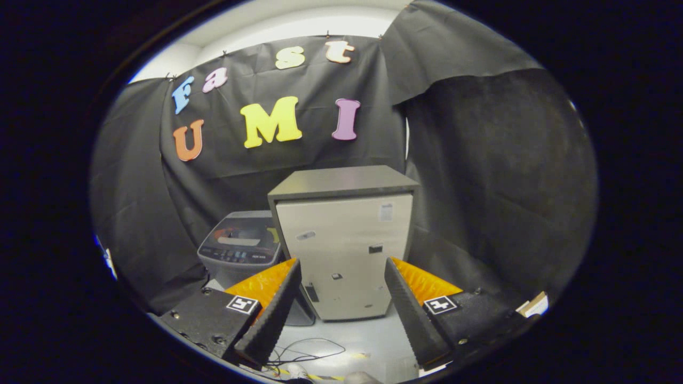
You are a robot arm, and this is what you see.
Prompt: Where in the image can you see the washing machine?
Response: [241, 246]

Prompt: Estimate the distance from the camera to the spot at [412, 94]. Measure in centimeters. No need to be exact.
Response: approximately 70 centimetres

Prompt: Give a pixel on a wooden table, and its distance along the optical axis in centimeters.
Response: I can't tell, because I don't see any wooden table.

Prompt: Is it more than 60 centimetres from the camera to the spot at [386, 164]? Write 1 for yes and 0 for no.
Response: 1

